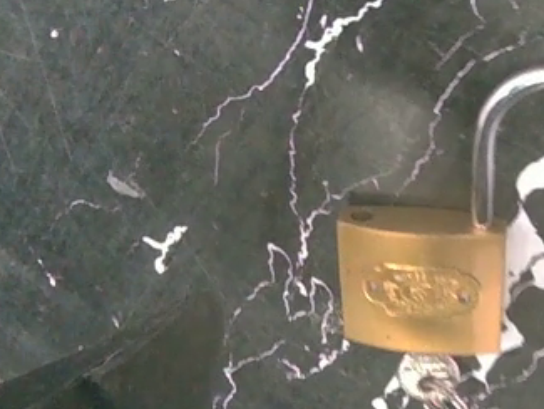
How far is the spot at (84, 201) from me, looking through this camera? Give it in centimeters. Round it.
19
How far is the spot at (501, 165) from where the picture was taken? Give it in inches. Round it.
6
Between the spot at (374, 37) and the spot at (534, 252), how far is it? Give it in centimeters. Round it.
6
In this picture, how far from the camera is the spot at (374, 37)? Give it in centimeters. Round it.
15
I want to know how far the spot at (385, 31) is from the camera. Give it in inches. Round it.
6
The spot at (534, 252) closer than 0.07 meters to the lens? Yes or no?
No.
